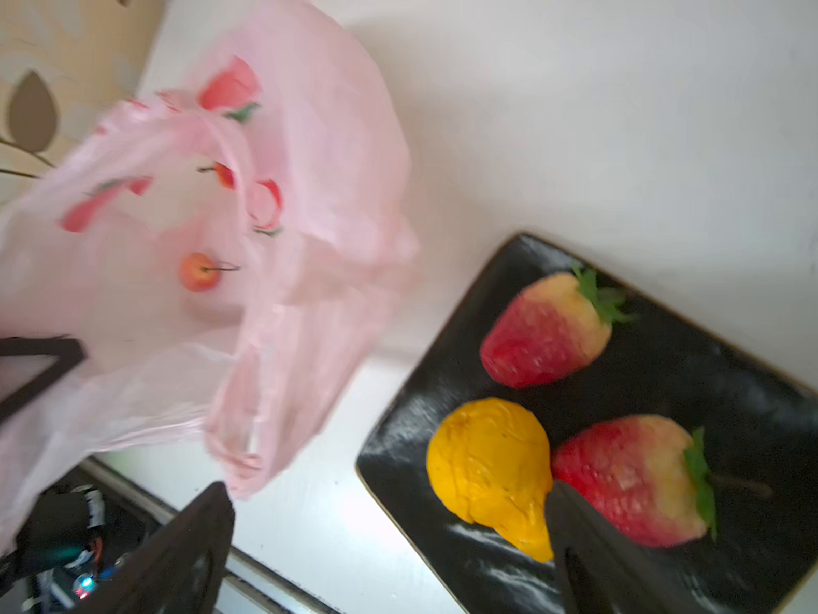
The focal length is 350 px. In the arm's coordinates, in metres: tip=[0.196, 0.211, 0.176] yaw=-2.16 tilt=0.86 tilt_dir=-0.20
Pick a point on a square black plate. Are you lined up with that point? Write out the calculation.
Square black plate: at (686, 349)
Spot straight below the gripper: (460, 464)
Gap right in the image ≈ 0.118 m
Gap up in the image ≈ 0.055 m
Image right, in the arm's axes = (cos(yaw), sin(yaw)) = (cos(-2.16), sin(-2.16)) = (-0.556, -0.831)
Image up, in the arm's axes = (-sin(yaw), cos(yaw)) = (0.831, -0.556)
Move = gap right × image right + gap up × image up = 0.118 × (-0.556, -0.831) + 0.055 × (0.831, -0.556) = (-0.020, -0.129) m
New position = tip + move = (0.196, 0.211) + (-0.020, -0.129) = (0.176, 0.082) m
Length of the move = √((-0.020)² + (-0.129)²) = 0.131 m
Lined up (within 0.02 m)? 0.131 ≥ 0.02, so no
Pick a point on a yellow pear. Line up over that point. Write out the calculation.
Yellow pear: at (492, 469)
Spot straight below the gripper: (460, 464)
Gap right in the image ≈ 0.016 m
Gap up in the image ≈ -0.002 m
Image right, in the arm's axes = (cos(yaw), sin(yaw)) = (cos(-2.16), sin(-2.16)) = (-0.556, -0.831)
Image up, in the arm's axes = (-sin(yaw), cos(yaw)) = (0.831, -0.556)
Move = gap right × image right + gap up × image up = 0.016 × (-0.556, -0.831) + (-0.002) × (0.831, -0.556) = (-0.011, -0.012) m
New position = tip + move = (0.196, 0.211) + (-0.011, -0.012) = (0.185, 0.199) m
Length of the move = √((-0.011)² + (-0.012)²) = 0.016 m
Lined up before moving (within 0.02 m)? 0.016 < 0.02, so yes
